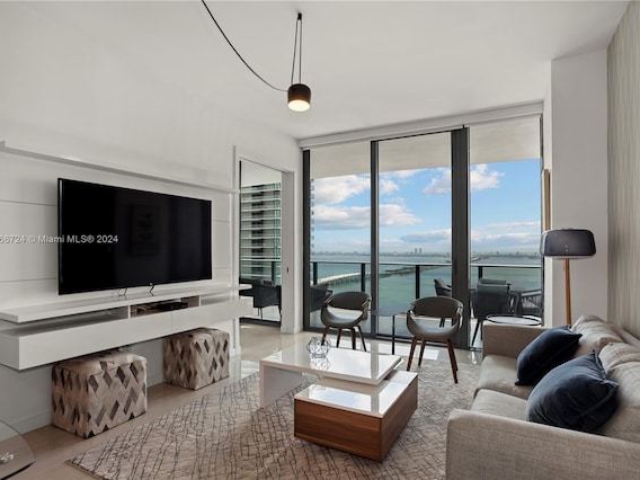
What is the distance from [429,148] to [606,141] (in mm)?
2071

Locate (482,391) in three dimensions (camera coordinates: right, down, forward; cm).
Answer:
(94, 87, 213)

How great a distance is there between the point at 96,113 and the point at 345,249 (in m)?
3.33

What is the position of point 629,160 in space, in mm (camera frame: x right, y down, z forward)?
(2064, -531, 2423)

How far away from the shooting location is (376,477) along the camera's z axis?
2011 millimetres

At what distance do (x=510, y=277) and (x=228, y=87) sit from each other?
373 cm

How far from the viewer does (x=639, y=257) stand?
2.25 meters

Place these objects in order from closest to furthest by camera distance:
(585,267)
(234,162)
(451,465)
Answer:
(451,465) < (585,267) < (234,162)

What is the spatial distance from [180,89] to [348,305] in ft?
9.62

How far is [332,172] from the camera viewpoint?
5418mm

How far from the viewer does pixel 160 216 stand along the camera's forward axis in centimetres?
339

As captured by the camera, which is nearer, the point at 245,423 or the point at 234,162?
the point at 245,423

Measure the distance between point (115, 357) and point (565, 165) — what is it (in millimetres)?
3821

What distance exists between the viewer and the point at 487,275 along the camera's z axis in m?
4.43

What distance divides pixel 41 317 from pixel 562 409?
2.83 m

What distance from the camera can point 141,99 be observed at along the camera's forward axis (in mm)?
3372

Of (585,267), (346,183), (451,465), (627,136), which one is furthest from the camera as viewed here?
(346,183)

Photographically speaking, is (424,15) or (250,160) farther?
(250,160)

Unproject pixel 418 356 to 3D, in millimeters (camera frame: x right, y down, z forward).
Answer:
(1106, 1304, 4159)

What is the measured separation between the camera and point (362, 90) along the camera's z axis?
3747mm

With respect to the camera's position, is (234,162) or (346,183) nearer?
(234,162)

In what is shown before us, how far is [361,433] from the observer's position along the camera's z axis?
2.12m

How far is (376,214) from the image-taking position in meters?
5.04
